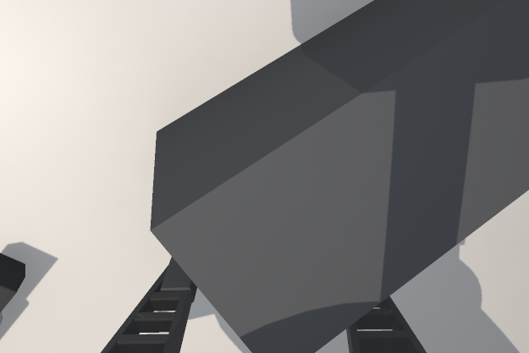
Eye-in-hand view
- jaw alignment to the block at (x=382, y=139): Right: 0.026 m / up: 0.062 m
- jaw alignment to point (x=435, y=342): Right: 0.084 m / down: 0.096 m
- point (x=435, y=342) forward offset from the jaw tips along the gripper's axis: 0.014 m
